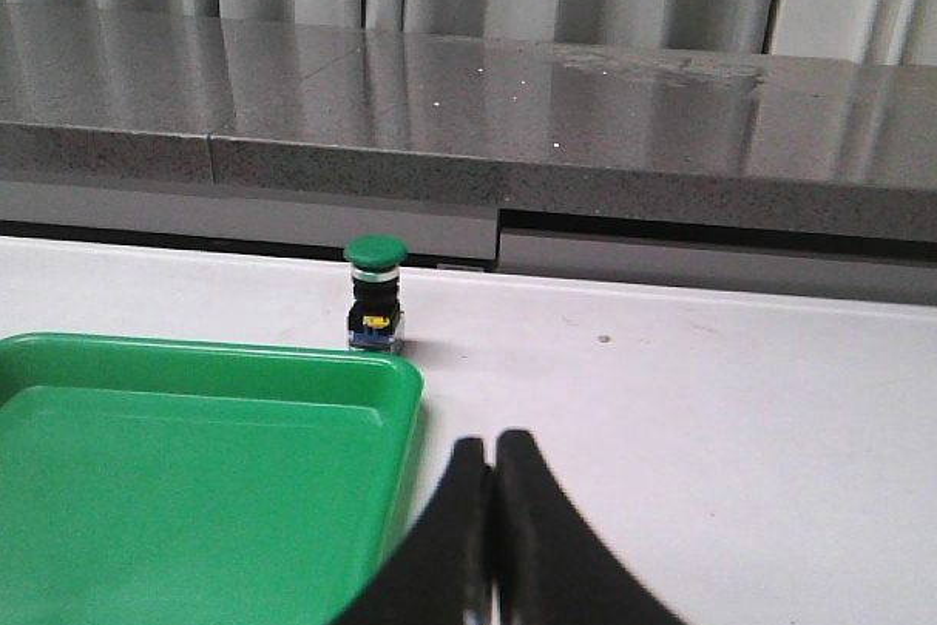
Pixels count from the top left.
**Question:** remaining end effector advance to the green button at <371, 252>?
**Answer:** 33.5 cm

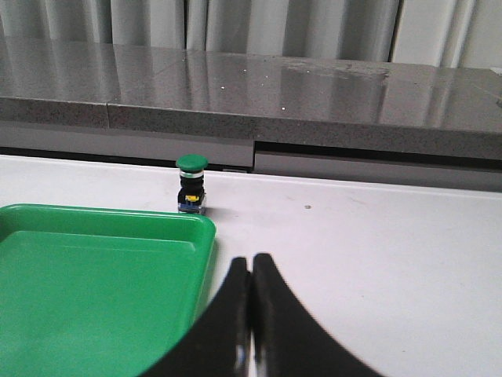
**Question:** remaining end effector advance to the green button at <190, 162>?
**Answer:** 33.7 cm

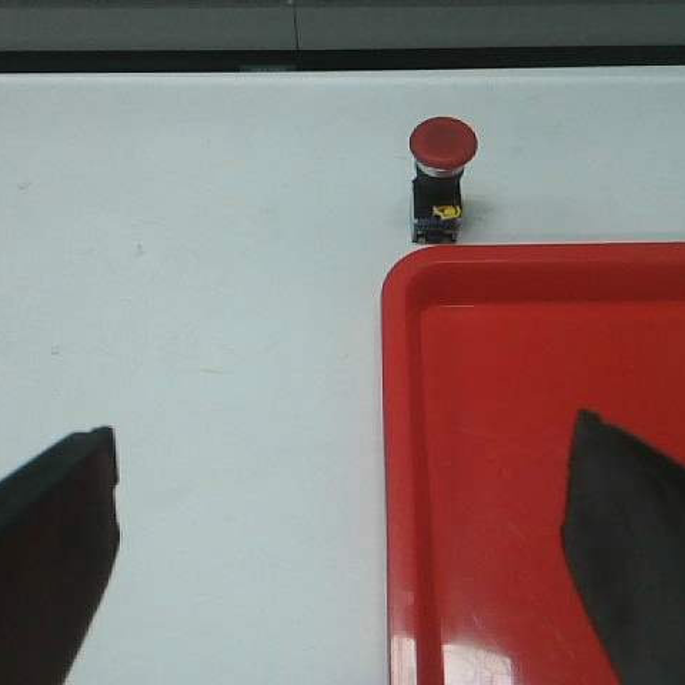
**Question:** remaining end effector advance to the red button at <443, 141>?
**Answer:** 30.4 cm

